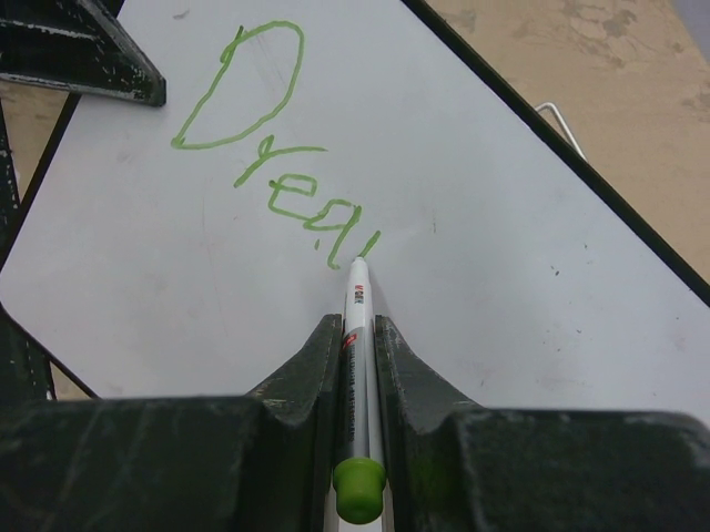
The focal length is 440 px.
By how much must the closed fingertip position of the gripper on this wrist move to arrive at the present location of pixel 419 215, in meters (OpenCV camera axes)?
(0.025, -0.042, 0.037)

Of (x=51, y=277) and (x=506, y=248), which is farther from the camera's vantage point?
(x=51, y=277)

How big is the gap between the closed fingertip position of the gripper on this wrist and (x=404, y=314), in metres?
0.056

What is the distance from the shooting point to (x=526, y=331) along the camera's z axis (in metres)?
0.190

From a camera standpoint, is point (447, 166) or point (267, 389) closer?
point (267, 389)

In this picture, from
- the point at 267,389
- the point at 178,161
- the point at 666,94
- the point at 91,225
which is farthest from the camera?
the point at 666,94

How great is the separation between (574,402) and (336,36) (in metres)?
0.187

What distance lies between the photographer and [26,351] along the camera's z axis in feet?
1.071

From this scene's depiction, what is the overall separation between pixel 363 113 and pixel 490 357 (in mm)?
120

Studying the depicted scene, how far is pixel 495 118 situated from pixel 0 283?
298 mm

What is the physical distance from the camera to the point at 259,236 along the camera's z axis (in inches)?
8.24

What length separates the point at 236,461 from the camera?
3.3 cm

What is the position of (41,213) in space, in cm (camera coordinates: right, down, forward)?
(-18.0, -3.3, 24.0)

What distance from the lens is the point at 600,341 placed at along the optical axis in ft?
0.604

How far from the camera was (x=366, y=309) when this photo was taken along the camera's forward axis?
5.75 inches

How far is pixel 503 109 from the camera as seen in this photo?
0.166m

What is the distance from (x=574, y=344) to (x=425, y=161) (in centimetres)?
10.1

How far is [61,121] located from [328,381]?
8.60 inches

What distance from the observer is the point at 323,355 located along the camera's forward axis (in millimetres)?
104

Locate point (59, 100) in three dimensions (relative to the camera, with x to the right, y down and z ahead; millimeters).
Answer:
(-273, -155, 387)

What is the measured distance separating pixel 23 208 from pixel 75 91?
8.9 centimetres

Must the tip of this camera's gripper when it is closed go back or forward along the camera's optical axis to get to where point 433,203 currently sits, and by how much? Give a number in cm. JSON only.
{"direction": "forward", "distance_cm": 3.4}

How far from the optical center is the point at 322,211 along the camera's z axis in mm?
197

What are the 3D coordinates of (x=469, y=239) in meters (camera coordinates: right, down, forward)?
(0.045, -0.014, 0.184)

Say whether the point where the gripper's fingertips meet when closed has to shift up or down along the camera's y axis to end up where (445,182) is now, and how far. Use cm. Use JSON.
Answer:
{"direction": "up", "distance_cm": 5.5}

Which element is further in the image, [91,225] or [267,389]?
[91,225]

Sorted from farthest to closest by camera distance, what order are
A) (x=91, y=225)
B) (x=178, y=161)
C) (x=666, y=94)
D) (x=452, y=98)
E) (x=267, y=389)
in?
1. (x=666, y=94)
2. (x=91, y=225)
3. (x=178, y=161)
4. (x=452, y=98)
5. (x=267, y=389)
